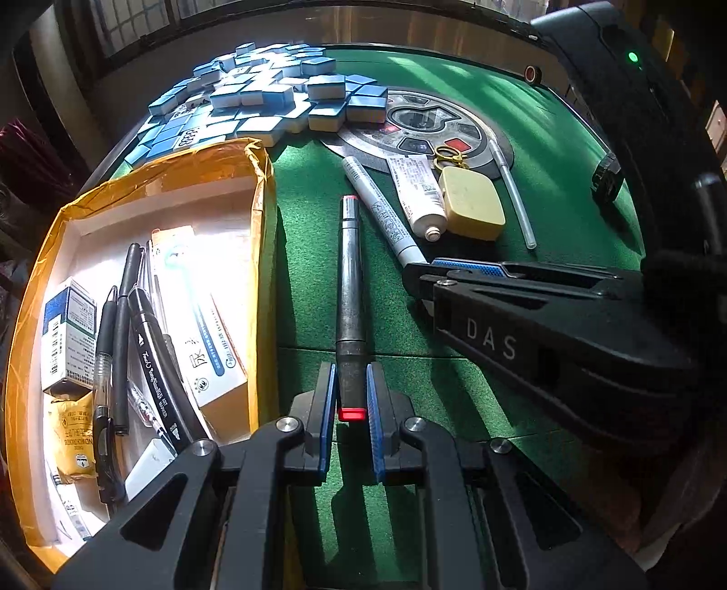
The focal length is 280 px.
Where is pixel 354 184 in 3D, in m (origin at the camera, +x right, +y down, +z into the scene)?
(0.001, -0.089, 0.195)

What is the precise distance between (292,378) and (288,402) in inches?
0.54

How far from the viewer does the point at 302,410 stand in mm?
89

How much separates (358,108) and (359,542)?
0.36m

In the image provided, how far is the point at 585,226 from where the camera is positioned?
206 millimetres

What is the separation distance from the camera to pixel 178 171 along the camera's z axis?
0.581 ft

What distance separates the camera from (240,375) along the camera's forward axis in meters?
0.11

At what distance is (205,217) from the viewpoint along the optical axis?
0.19m

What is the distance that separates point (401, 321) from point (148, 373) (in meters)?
0.14

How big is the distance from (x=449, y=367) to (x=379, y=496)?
8.2 centimetres

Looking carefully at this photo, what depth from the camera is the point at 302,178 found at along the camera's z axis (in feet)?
0.72

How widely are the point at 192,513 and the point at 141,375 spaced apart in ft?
0.36

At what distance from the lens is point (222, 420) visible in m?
0.11

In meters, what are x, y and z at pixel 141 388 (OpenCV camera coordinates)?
(-0.115, 0.045, 0.115)

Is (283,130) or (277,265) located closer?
(277,265)

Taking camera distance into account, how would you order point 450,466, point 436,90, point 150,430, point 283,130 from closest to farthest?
point 450,466 → point 150,430 → point 283,130 → point 436,90

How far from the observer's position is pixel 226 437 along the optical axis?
113mm

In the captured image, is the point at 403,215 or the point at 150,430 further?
the point at 403,215

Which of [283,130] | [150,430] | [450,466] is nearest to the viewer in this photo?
[450,466]

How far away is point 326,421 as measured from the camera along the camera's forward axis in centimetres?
8.4

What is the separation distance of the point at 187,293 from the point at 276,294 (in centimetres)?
5.7

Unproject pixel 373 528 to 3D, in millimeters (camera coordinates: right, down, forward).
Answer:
(11, 119, 113)

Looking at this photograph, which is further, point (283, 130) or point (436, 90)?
point (436, 90)
